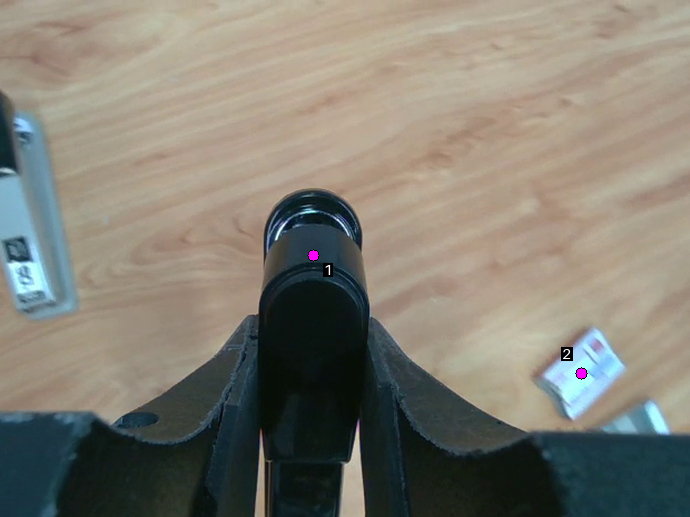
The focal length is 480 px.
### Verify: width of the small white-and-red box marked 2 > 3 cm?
yes

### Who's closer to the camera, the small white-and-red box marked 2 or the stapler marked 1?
the stapler

